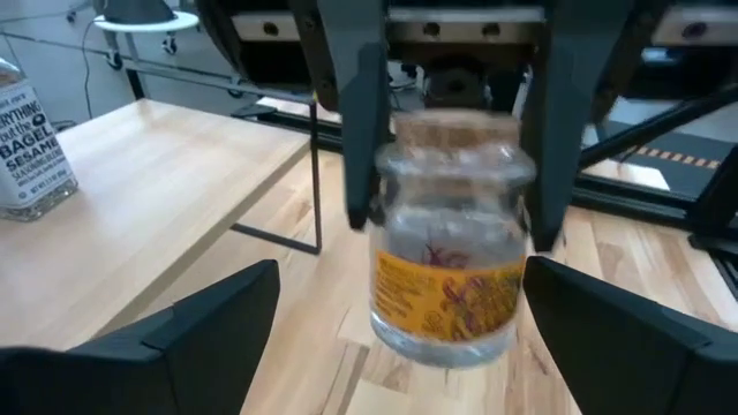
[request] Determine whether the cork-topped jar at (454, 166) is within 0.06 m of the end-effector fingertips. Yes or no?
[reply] yes
